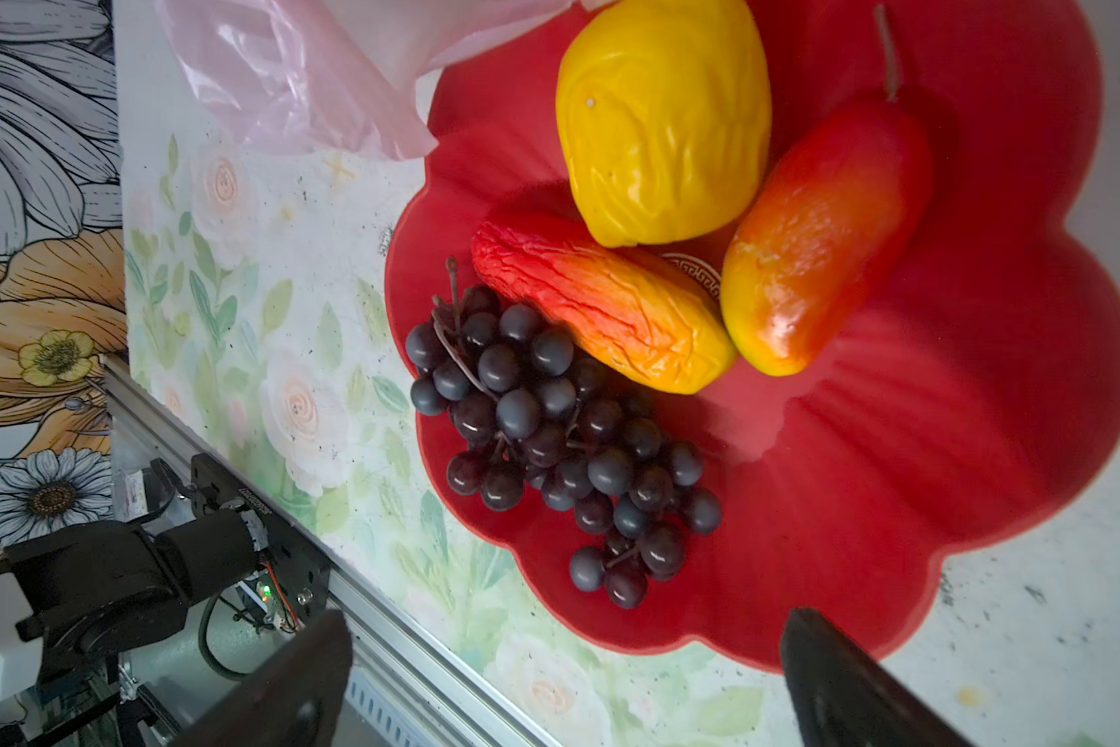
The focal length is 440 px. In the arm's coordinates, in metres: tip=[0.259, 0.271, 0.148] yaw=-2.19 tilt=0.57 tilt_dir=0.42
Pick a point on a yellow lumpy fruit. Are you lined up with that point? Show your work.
Yellow lumpy fruit: pixel (662, 105)
Spot straight below the gripper: (686, 461)
Gap right in the picture ≈ 0.000 m
Gap up in the picture ≈ 0.113 m
Picture right, in the arm's axes = (cos(yaw), sin(yaw)) = (cos(-2.19), sin(-2.19)) = (-0.580, -0.814)
Picture up, in the arm's axes = (-sin(yaw), cos(yaw)) = (0.814, -0.580)
Move = gap right · picture right + gap up · picture up = 0.000 · (-0.580, -0.814) + 0.113 · (0.814, -0.580) = (0.092, -0.066) m
Target = tip + move = (0.259, 0.271) + (0.092, -0.066) = (0.351, 0.205) m
Distance to move = √(0.092² + (-0.066)²) = 0.113 m
Lined up (within 0.02 m)? 0.113 ≥ 0.02, so no
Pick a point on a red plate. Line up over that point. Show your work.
Red plate: pixel (976, 370)
Spot straight below the gripper: (686, 461)
Gap right in the picture ≈ 0.086 m
Gap up in the picture ≈ 0.044 m
Picture right, in the arm's axes = (cos(yaw), sin(yaw)) = (cos(-2.19), sin(-2.19)) = (-0.580, -0.814)
Picture up, in the arm's axes = (-sin(yaw), cos(yaw)) = (0.814, -0.580)
Move = gap right · picture right + gap up · picture up = 0.086 · (-0.580, -0.814) + 0.044 · (0.814, -0.580) = (-0.014, -0.096) m
Target = tip + move = (0.259, 0.271) + (-0.014, -0.096) = (0.245, 0.175) m
Distance to move = √((-0.014)² + (-0.096)²) = 0.097 m
Lined up before the move (within 0.02 m)? 0.097 ≥ 0.02, so no
